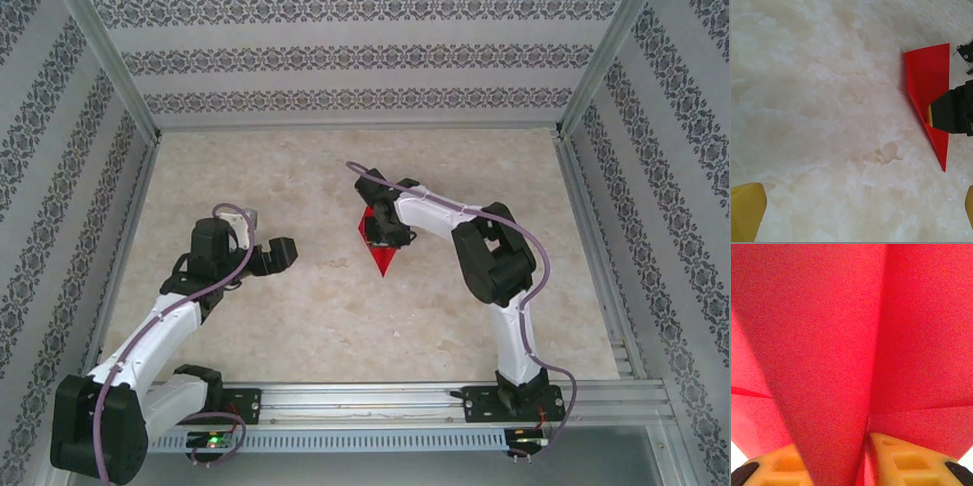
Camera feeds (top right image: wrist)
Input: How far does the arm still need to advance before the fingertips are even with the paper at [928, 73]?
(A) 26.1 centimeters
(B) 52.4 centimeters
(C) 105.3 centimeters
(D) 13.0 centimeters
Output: A
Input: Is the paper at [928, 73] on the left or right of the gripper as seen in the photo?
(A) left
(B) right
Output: B
